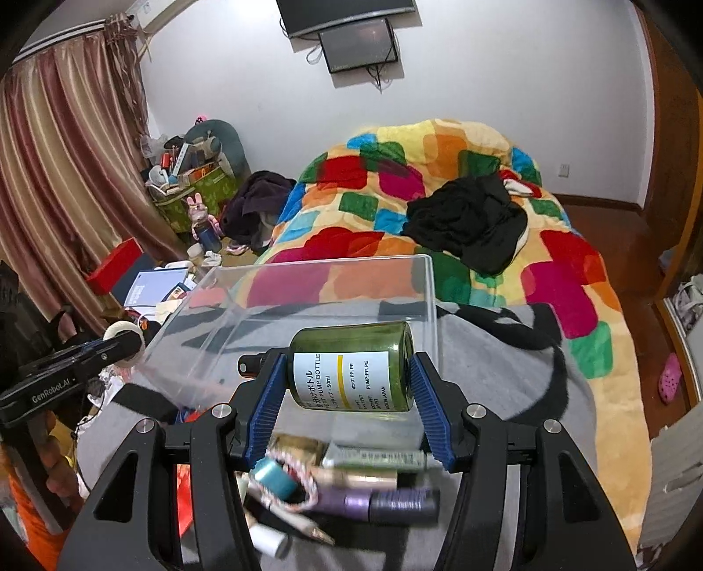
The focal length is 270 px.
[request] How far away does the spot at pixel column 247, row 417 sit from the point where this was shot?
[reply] 7 cm, roughly.
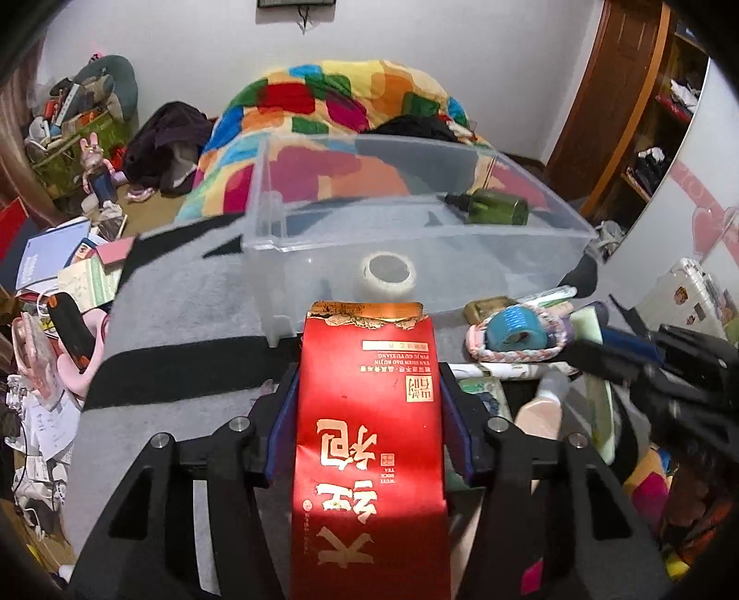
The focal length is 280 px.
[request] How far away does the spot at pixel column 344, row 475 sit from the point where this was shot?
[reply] 8 cm, roughly.
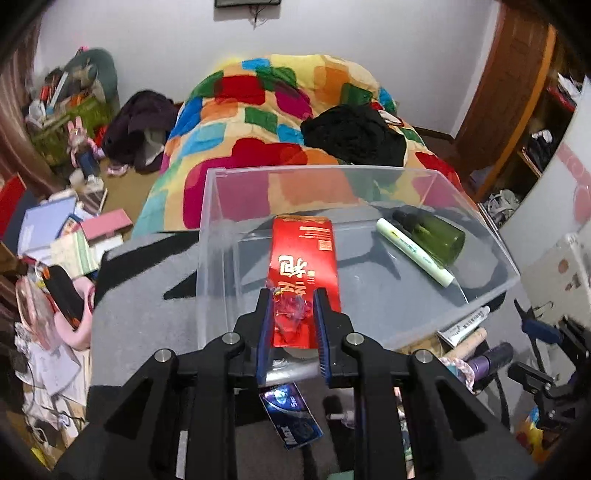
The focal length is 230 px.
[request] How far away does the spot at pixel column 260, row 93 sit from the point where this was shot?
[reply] 59 cm, roughly.
